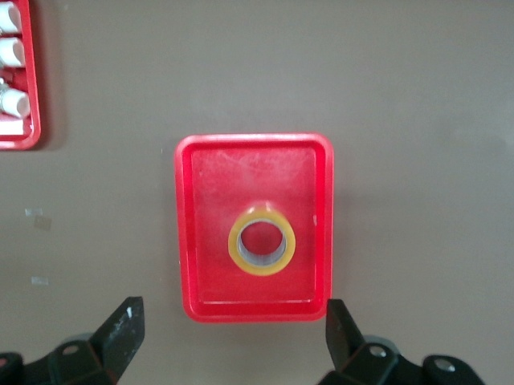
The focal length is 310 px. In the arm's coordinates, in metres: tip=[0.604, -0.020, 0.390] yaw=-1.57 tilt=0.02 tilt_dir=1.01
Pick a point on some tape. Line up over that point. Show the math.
Tape: pixel (262, 239)
Spot straight below the gripper: (253, 203)
Offset right in the picture: about 0.014 m
Offset up in the picture: about -0.067 m
Picture right, in the arm's axes = (cos(yaw), sin(yaw)) = (cos(-1.57), sin(-1.57)) = (0.001, -1.000)
Picture up, in the arm's axes = (-sin(yaw), cos(yaw)) = (1.000, 0.001)
Move = offset right * picture right + offset up * picture up = 0.014 * (0.001, -1.000) + (-0.067) * (1.000, 0.001) = (-0.067, -0.014) m
New position = tip + move = (0.604, -0.020) + (-0.067, -0.014) = (0.537, -0.034) m
Distance to move = sqrt((-0.067)^2 + (-0.014)^2) = 0.068 m
Lined up already (within 0.02 m)? 0.068 >= 0.02, so no
